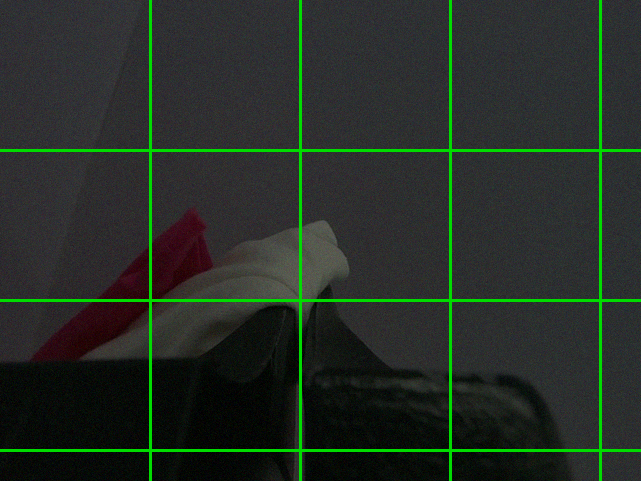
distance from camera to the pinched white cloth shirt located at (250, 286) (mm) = 118
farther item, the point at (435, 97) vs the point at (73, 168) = point at (73, 168)
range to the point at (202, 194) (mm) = 339
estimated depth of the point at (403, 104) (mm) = 281
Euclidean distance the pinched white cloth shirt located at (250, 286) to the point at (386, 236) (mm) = 218
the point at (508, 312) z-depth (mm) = 328
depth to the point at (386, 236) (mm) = 322
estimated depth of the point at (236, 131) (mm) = 314
